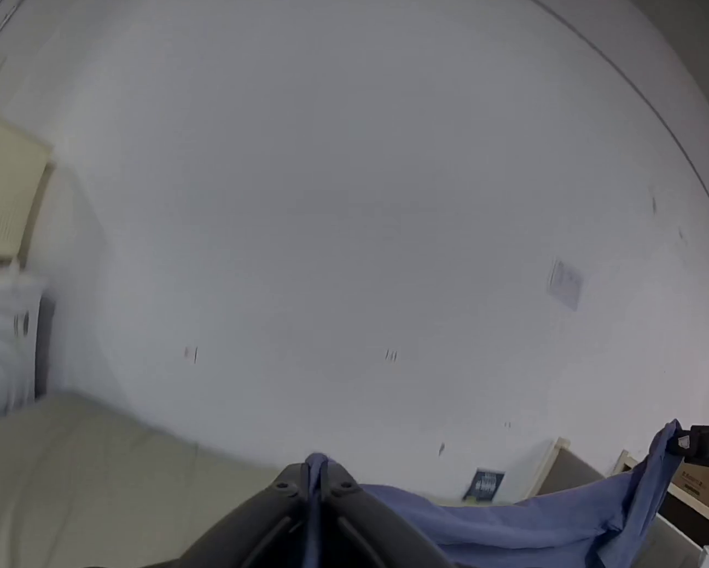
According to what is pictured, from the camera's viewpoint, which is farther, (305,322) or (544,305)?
(544,305)

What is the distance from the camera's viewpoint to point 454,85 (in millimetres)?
1084

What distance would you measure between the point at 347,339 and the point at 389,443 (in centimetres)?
41.7

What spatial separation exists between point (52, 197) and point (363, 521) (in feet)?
4.800

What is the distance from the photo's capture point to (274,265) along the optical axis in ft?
3.153

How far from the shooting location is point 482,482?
1.093 metres

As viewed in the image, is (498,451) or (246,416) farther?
(498,451)

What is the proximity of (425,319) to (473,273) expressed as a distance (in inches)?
9.74

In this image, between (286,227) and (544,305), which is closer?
(286,227)

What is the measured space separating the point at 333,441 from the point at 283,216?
778mm

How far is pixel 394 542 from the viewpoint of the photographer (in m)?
0.055

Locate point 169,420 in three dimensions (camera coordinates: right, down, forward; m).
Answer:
(-0.646, 0.468, 0.882)

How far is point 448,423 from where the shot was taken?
3.476 feet

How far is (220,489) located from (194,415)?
0.327 metres

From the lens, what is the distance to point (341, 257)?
997 millimetres

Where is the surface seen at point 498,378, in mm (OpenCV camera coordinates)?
(568, 345, 1100)

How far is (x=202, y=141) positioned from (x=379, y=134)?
0.605 m

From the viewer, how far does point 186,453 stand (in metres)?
0.749

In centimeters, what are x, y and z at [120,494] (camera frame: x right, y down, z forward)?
(-53.1, 46.9, 45.3)

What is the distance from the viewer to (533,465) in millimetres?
1136

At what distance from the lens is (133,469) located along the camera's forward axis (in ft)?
1.842
